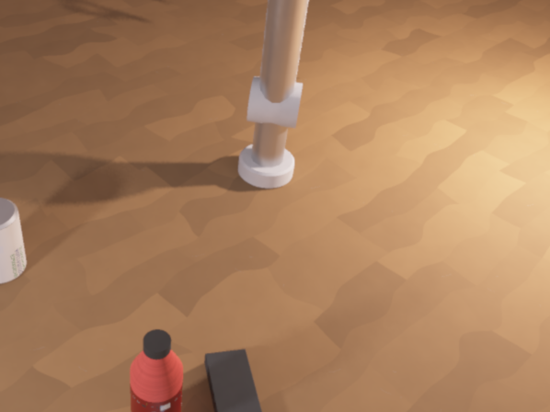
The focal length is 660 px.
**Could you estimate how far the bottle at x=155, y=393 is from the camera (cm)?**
70.6 centimetres.

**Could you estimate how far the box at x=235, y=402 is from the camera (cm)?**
82.4 centimetres.

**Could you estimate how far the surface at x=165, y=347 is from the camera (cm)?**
69.0 centimetres.

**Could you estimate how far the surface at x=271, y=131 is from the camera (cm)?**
113.3 centimetres.

